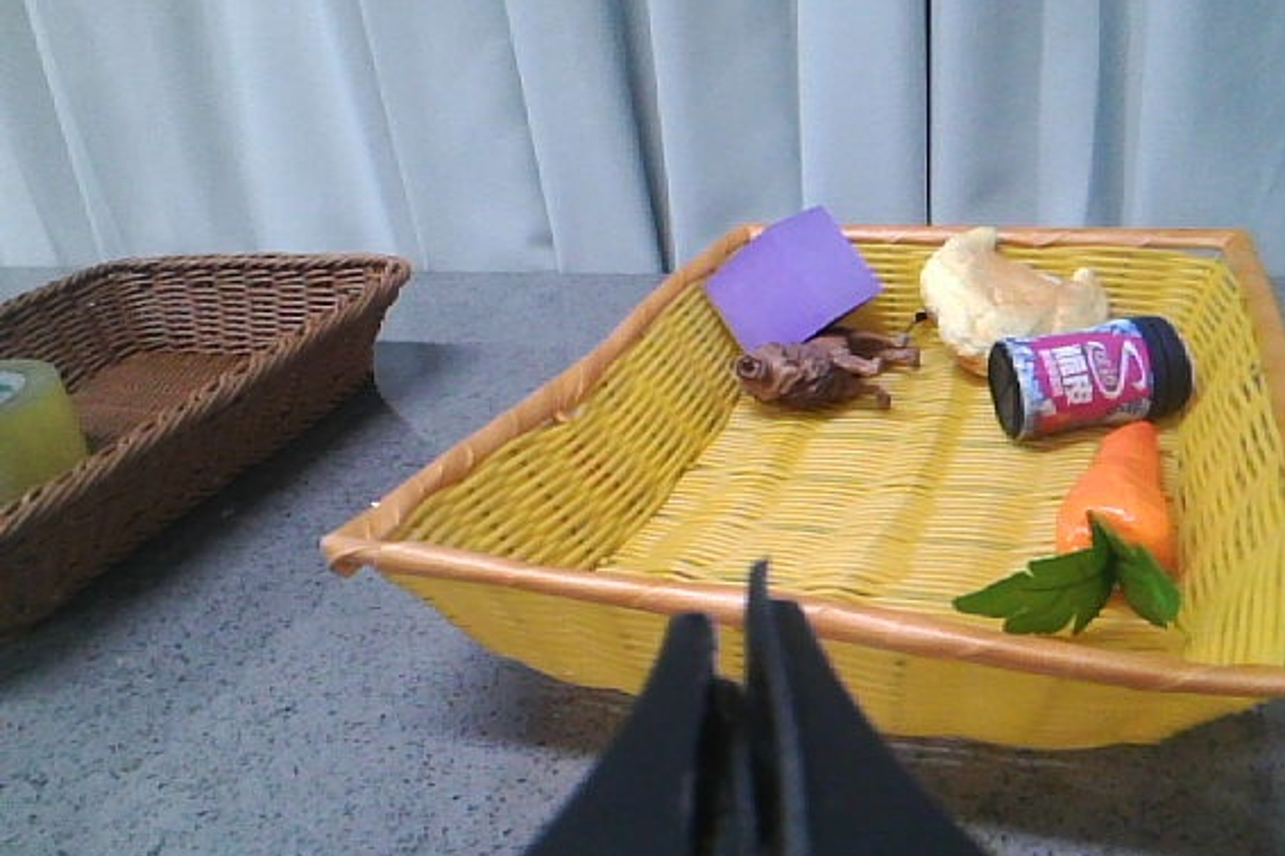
To move the toy carrot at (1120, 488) closer to the middle of the picture, which way would it have to go, right or left? Format: JSON -> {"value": "left"}
If you removed whichever of the toy carrot or the purple block at (798, 277) is further right in the image, which would remain? Format: JSON -> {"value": "the purple block"}
When painting this scene from back to front, would the toy carrot be painted after the purple block at (798, 277)? Format: JSON -> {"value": "yes"}
In a depth image where larger numbers mean farther from the camera, which would have the larger value, the purple block at (798, 277) or the toy carrot? Format: JSON -> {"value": "the purple block"}
